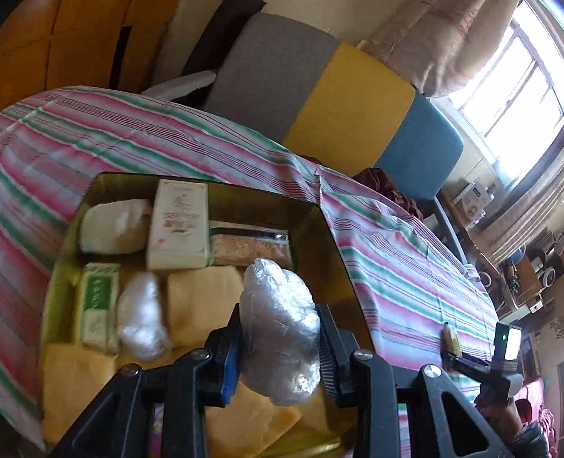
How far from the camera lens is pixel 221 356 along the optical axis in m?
0.073

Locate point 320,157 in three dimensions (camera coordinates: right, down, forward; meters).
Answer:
(0.158, -0.297, 0.942)

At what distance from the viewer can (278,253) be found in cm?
26.1

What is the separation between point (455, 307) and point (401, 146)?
702 millimetres

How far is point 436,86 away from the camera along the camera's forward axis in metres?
0.751

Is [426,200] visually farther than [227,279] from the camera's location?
Yes

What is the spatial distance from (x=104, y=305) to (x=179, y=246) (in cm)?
8.1

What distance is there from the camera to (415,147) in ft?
2.870

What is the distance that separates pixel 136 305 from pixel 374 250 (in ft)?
1.218

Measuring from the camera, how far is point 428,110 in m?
0.797

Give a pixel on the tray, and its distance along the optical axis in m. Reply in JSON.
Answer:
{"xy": [323, 224], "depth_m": 0.288}

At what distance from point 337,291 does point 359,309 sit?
0.122 feet

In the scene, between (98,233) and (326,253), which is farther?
(326,253)

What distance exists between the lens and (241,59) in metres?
0.756

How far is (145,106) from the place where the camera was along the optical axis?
0.386 m

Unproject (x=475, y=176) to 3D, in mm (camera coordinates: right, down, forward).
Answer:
(1286, -383, 1159)

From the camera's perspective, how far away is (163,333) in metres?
0.149
